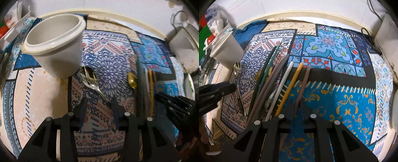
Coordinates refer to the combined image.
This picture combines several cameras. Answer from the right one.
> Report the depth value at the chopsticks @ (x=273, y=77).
138 millimetres
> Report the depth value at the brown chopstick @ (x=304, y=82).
136 millimetres
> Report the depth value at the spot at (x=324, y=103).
122 millimetres
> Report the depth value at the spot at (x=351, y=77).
133 millimetres
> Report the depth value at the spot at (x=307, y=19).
222 millimetres
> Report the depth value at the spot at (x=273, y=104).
127 millimetres
